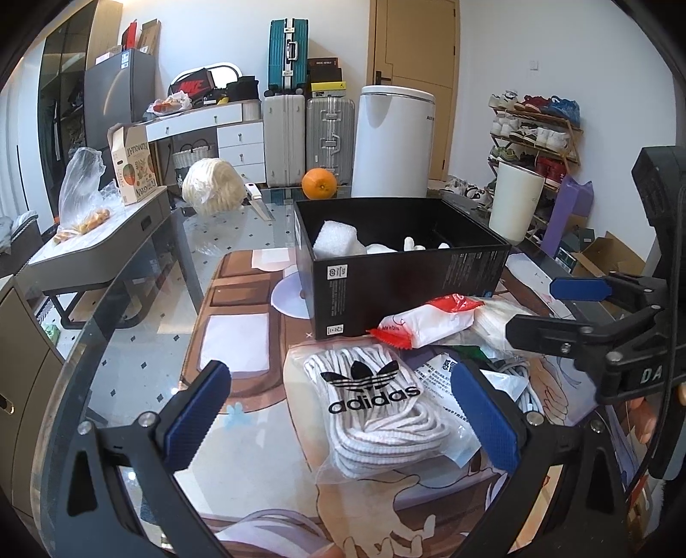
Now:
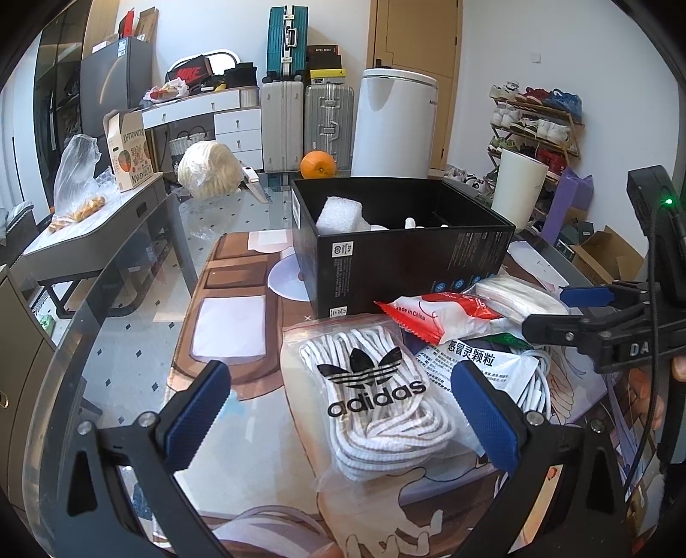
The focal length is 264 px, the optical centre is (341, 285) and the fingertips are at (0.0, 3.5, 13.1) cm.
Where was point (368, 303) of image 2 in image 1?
[365, 321]
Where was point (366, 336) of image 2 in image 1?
[367, 352]
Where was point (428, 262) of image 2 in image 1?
[422, 282]
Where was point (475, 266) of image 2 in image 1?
[471, 284]
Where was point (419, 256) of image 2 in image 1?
[413, 276]
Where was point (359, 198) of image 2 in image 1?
[354, 222]
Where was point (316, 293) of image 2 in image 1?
[313, 312]
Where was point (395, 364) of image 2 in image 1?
[392, 374]
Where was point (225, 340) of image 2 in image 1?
[231, 354]
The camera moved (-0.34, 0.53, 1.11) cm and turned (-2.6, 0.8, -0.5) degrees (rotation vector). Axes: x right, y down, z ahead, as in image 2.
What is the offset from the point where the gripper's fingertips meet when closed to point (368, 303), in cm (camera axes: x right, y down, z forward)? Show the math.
Same point in image 1: (365, 321)
Lens distortion: small
Corrected for the turn = (365, 321) rotated by (2.6, -0.8, 0.5) degrees = (361, 309)
Shift in x = 361 - 368 = -7 px, too small to triangulate
Depth ≈ 19.1 cm
Right of the camera = (x - centre x) * depth / focal length = (368 - 341) * 19.1 / 264 = 2.0 cm
Down from the camera = (y - centre y) * depth / focal length = (303 - 285) * 19.1 / 264 = 1.3 cm
From the fingertips = (right, down, depth) - fingertips = (2.0, 1.3, 19.1) - (0.0, 3.5, 13.1) = (2.0, -2.2, 6.0) cm
If I closed now, would that point be between the fingertips? no
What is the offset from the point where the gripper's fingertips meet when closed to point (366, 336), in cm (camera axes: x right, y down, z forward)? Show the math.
Same point in image 1: (367, 352)
Lens distortion: small
Corrected for the turn = (367, 352) rotated by (2.6, -0.8, 0.5) degrees = (363, 340)
Shift in y = 340 - 336 = 4 px, too small to triangulate
Depth ≈ 15.0 cm
Right of the camera = (x - centre x) * depth / focal length = (366 - 341) * 15.0 / 264 = 1.4 cm
Down from the camera = (y - centre y) * depth / focal length = (336 - 285) * 15.0 / 264 = 2.9 cm
From the fingertips = (right, down, depth) - fingertips = (1.4, 2.9, 15.0) - (0.0, 3.5, 13.1) = (1.4, -0.6, 1.9) cm
If I closed now, would that point be between the fingertips? no
